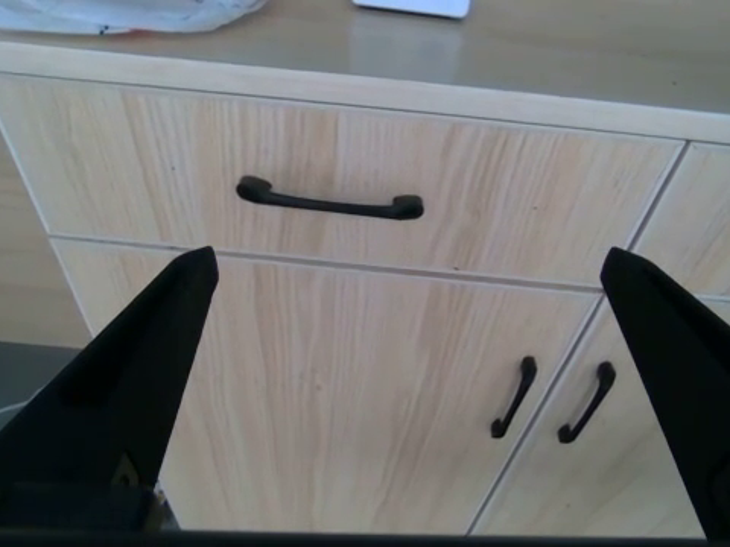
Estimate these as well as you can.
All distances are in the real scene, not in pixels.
point (463, 252) → point (612, 473) length ... 40.9 cm
point (364, 99) camera depth ... 32.0 cm
point (187, 215)–point (482, 433) distance ... 39.2 cm
point (304, 392) depth estimate ... 53.3 cm
measured depth of point (463, 252) ... 39.6 cm
